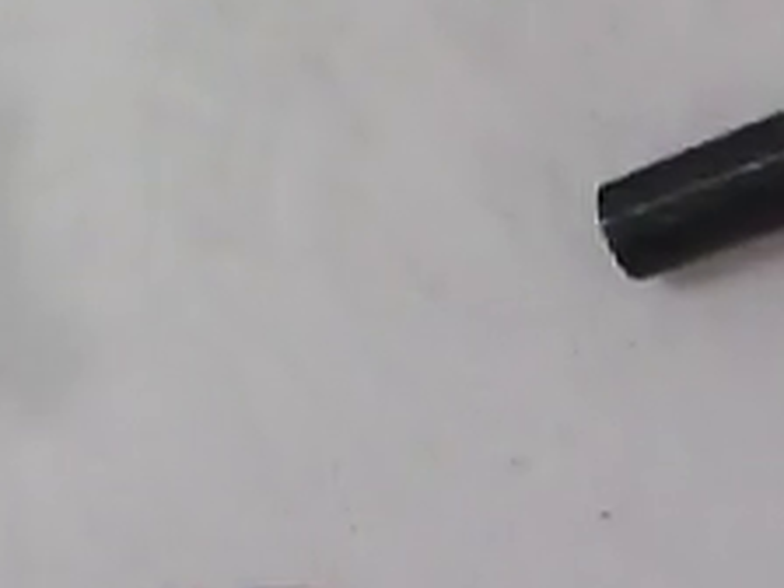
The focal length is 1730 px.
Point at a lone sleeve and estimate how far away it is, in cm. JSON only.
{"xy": [712, 197], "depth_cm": 27.9}
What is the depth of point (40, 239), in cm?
37.3
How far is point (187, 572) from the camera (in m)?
0.348
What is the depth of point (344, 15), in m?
0.335
